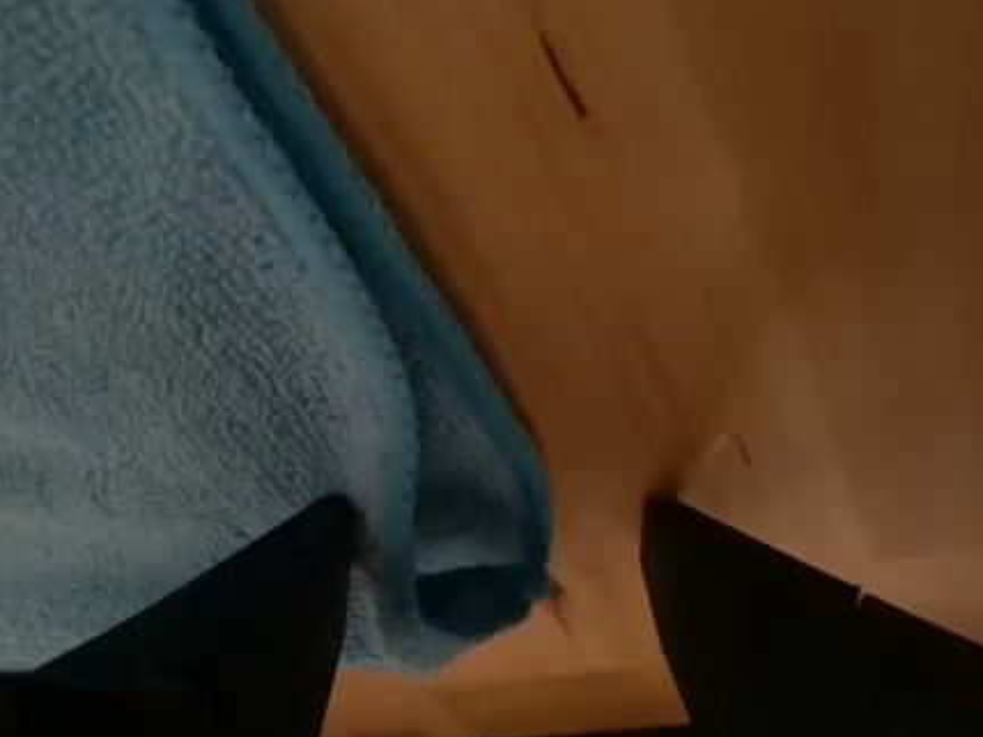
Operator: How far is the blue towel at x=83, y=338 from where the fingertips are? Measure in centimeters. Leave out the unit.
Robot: 6.4
